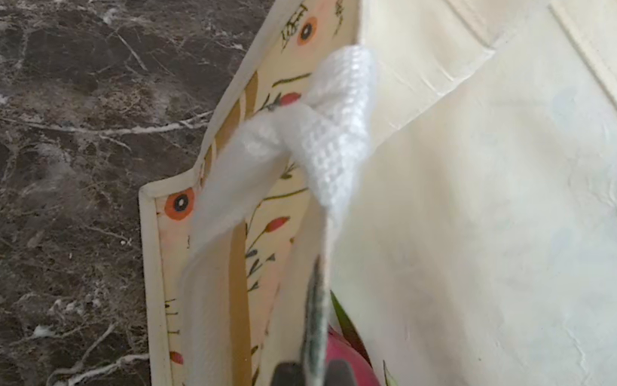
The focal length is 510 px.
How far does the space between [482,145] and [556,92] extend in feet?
0.131

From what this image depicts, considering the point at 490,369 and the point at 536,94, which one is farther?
the point at 490,369

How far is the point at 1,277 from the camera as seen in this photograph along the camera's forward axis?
326mm

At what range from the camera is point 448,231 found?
0.260 meters

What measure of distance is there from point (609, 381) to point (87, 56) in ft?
1.317

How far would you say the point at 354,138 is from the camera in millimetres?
98

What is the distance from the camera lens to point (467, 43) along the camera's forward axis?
0.559ft

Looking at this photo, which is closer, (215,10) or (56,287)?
(56,287)

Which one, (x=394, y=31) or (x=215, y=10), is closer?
(x=394, y=31)

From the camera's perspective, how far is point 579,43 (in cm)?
18.6

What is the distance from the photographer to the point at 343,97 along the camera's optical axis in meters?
0.100

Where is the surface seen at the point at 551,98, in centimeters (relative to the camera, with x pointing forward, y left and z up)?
(20.2, -9.9, 3.7)

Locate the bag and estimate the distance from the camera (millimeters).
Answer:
[571,277], 230 millimeters

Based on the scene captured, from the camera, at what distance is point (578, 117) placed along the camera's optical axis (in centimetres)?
20.0

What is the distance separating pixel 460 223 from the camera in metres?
0.253

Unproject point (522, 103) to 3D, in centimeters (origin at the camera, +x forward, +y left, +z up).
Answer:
(21.0, -9.1, 3.6)

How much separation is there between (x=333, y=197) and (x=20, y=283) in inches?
11.80

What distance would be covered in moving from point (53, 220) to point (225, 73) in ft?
0.596
